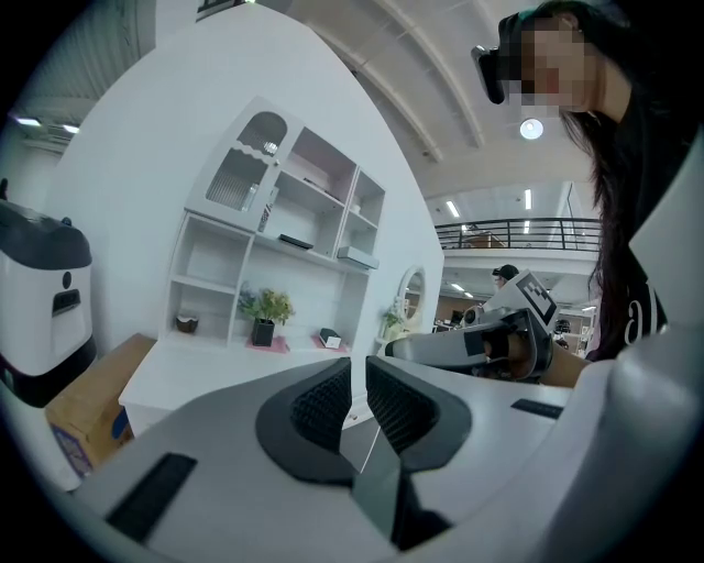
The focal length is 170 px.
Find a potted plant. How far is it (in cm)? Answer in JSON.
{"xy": [270, 308], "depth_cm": 83.8}
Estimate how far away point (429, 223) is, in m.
2.21
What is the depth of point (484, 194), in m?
4.13
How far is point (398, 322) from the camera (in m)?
1.52
